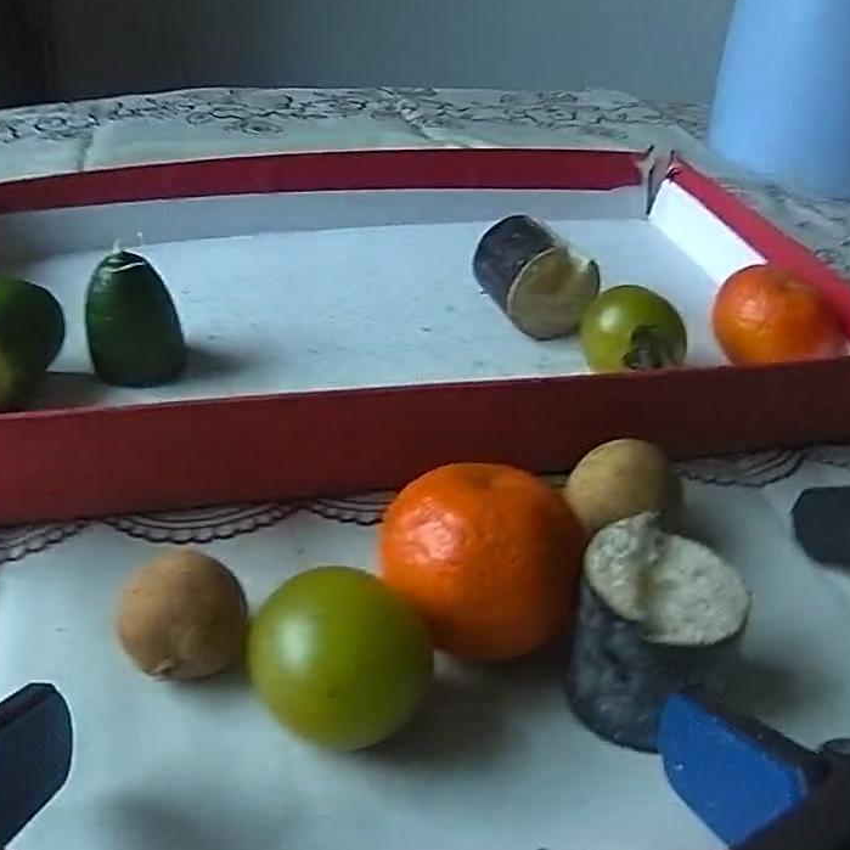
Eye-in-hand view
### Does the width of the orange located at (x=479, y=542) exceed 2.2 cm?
Yes

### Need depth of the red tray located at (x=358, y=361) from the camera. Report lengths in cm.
Approx. 28.8 cm

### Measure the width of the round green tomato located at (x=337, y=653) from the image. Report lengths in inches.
Approx. 1.3 in

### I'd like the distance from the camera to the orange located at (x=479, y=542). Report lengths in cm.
Approx. 17.5 cm

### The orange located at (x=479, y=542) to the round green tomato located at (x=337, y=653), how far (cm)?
Approx. 3.8 cm

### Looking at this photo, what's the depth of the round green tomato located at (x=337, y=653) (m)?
Approx. 0.156 m

